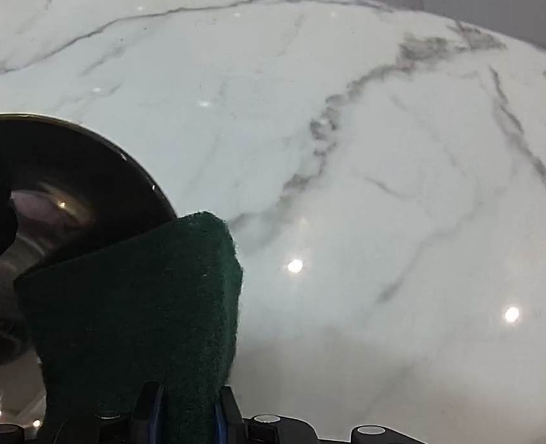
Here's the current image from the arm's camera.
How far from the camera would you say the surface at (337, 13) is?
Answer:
40.5 cm
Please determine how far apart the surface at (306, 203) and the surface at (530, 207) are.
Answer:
15.0 cm
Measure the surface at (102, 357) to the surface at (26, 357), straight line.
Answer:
3.9 cm
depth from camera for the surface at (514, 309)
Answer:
22.9 cm
